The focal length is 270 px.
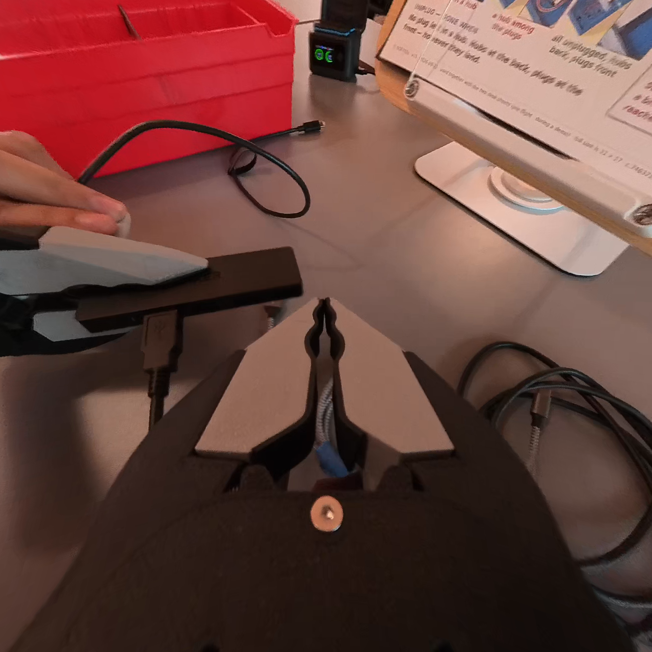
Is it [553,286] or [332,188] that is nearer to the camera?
[553,286]

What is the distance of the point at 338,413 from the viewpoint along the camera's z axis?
0.076m

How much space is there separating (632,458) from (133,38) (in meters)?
0.643

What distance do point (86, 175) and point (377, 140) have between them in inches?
12.74

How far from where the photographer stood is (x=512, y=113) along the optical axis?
19.9 cm

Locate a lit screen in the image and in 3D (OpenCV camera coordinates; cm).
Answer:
(331, 53), at (0.9, -42.0, 42.1)

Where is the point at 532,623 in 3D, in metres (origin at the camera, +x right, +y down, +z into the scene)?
(0.029, 0.042, 0.038)

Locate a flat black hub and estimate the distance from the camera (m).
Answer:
(254, 271), 0.146 m

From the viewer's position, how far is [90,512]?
6.10 inches

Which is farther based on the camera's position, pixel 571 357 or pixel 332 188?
pixel 332 188

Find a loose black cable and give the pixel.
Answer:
[284, 166]

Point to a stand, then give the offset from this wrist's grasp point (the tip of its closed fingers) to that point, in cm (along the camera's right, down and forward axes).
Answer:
[462,119], offset (10.5, -14.4, 5.7)

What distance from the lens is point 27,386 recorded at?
0.616 feet

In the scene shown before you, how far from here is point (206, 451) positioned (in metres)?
0.064

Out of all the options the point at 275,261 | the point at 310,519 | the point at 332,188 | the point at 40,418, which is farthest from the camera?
the point at 332,188

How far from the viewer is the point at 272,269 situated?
5.81 inches

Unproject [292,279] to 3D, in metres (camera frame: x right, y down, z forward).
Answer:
(-0.018, -0.024, 0.144)

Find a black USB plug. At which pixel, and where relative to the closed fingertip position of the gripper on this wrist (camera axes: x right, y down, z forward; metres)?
(162, 335), offset (-0.075, 0.018, -0.027)

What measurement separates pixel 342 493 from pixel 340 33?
58.0cm

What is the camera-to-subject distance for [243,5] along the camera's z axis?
0.350 m

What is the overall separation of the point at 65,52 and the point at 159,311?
255 mm

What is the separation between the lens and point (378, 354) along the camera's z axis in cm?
9.5

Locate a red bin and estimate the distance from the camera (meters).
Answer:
[176, 70], 0.255 meters
